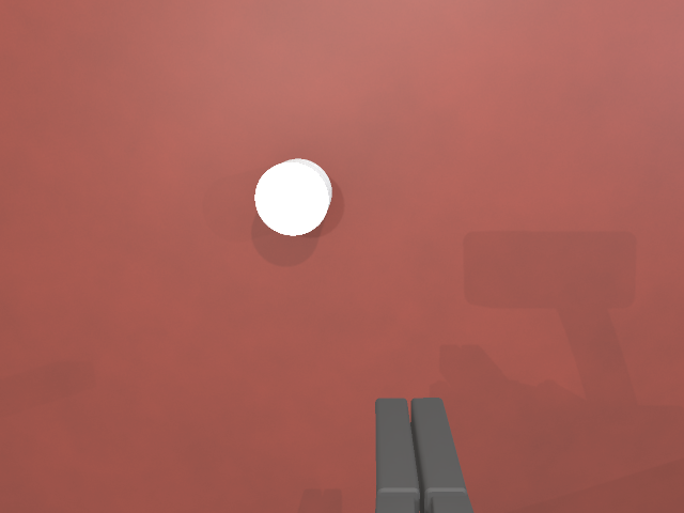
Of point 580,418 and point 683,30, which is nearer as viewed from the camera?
point 683,30

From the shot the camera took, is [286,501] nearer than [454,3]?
No

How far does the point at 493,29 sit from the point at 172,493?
30.3 cm

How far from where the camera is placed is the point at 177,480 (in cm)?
29.2

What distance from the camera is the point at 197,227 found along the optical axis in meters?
0.255

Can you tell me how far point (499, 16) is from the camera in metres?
0.226

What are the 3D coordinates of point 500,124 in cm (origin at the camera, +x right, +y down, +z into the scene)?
(7.7, -6.4, 23.7)

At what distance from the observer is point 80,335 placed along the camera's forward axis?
272 mm

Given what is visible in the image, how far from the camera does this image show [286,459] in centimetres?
28.7

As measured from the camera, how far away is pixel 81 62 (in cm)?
23.8

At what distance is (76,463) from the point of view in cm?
29.1

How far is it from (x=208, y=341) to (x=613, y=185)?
22.4 centimetres

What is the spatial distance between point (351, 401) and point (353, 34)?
0.189 meters

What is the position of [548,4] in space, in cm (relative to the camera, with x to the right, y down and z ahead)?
(9.5, -11.6, 22.4)

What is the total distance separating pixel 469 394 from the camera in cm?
27.3

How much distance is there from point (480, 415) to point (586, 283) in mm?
93

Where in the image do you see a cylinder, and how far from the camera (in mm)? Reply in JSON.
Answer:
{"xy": [293, 197], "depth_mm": 222}
